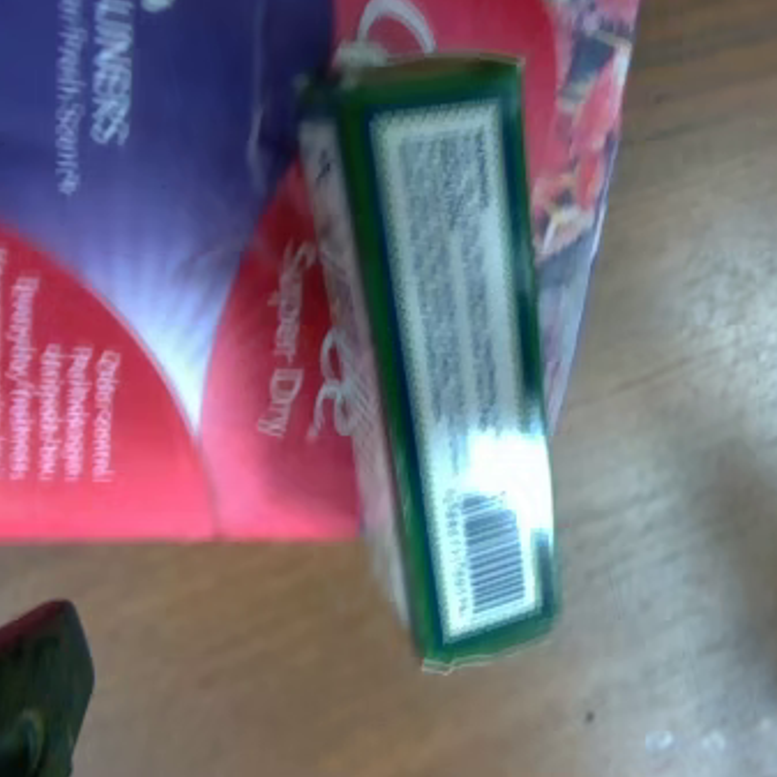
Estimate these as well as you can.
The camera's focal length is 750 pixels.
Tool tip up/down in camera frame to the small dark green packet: up
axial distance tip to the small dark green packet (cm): 2.9
